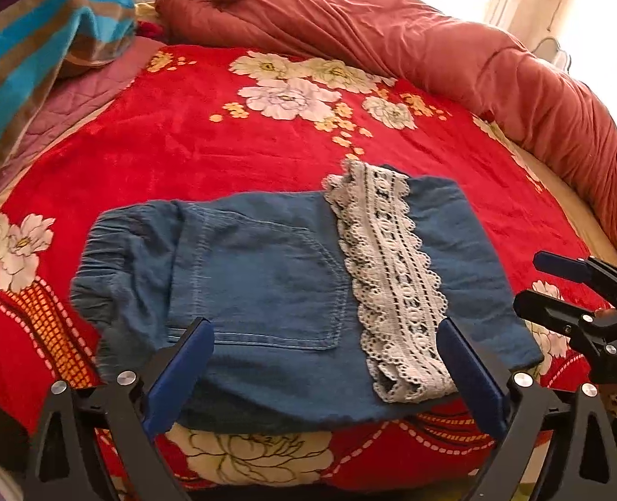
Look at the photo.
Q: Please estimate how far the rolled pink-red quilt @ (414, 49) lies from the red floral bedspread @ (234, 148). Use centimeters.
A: They're about 53.0 cm apart.
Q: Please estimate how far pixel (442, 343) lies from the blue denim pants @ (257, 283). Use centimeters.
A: They're about 11.9 cm apart.
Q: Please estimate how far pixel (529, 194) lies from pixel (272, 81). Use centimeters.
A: They're about 51.2 cm apart.
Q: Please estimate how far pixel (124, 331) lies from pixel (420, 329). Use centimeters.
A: They're about 18.3 cm apart.
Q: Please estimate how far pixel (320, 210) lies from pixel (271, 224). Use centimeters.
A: They're about 4.9 cm apart.
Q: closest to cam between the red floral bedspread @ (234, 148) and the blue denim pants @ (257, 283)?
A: The blue denim pants is closest.
